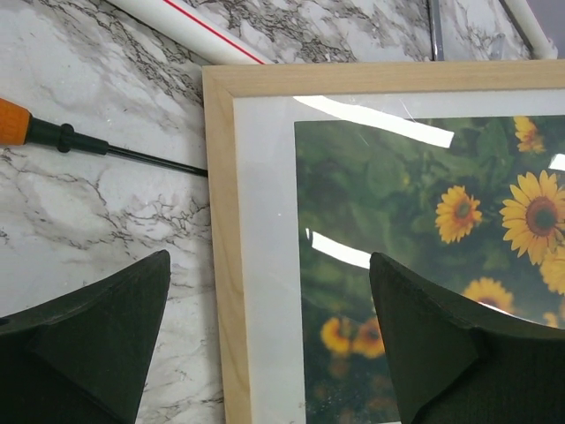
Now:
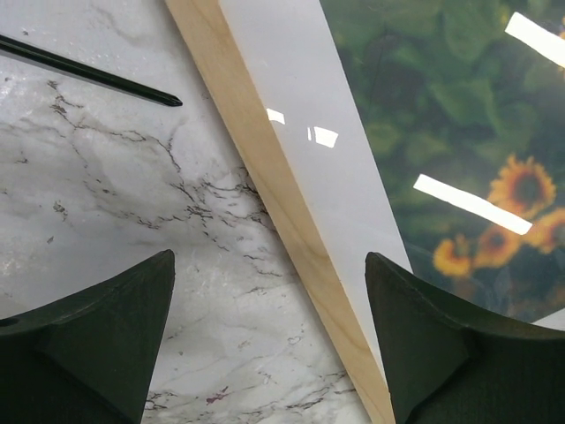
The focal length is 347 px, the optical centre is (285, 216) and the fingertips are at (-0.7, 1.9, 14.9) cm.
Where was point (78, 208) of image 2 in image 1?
[18, 233]
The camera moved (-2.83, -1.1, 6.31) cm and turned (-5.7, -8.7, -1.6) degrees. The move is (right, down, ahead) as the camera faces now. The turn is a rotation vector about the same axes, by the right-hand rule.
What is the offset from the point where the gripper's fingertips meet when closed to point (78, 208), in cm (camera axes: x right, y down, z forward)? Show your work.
Match in image 1: (18, 233)
Lens distortion: small, but the point shifts too little to triangulate reliably
Depth: about 15.8 cm
Right of the camera = (x - centre x) * depth / focal length = (78 - 285) * 15.8 / 347 = -9.4 cm
Down from the camera = (y - centre y) * depth / focal length = (208 - 216) * 15.8 / 347 = -0.4 cm
From the fingertips = (right, down, depth) - fingertips = (-9.4, -0.4, 15.8) - (-0.7, 1.9, 14.9) = (-8.7, -2.3, 0.9) cm
Would closing now pinch that exact spot? no
